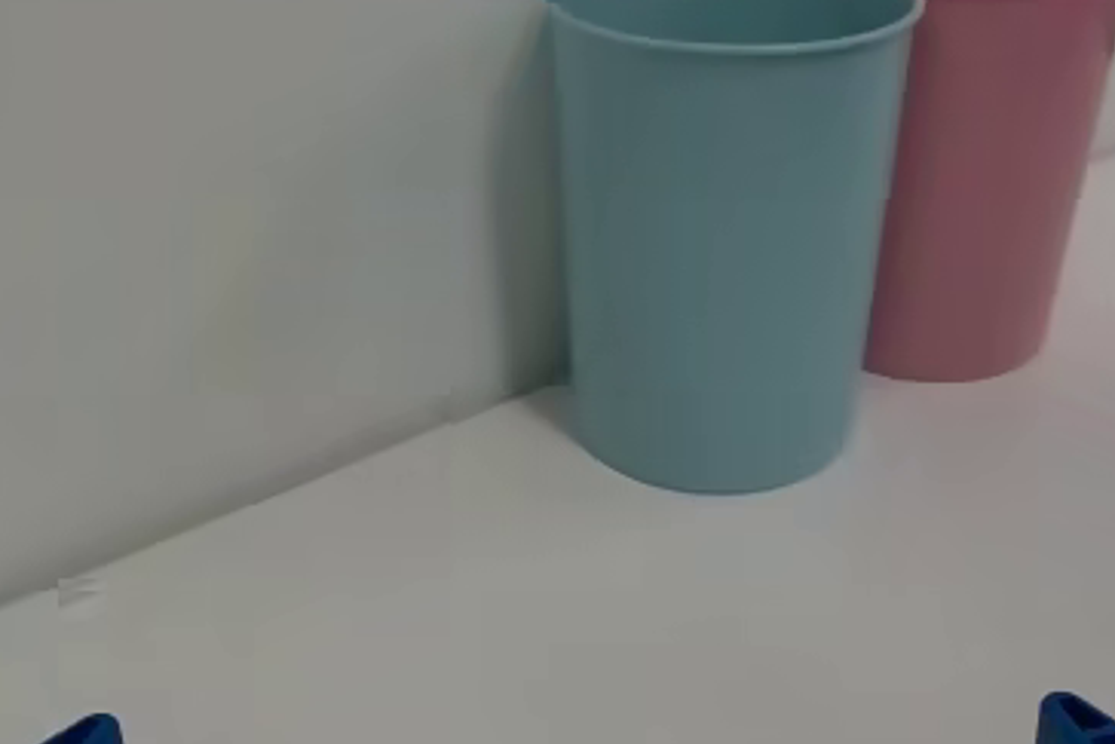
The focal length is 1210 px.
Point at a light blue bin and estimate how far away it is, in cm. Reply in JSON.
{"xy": [721, 166], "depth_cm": 49.7}
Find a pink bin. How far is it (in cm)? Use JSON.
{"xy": [1012, 50], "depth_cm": 56.8}
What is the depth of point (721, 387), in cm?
56.1
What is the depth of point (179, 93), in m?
0.490
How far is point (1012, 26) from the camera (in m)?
0.561
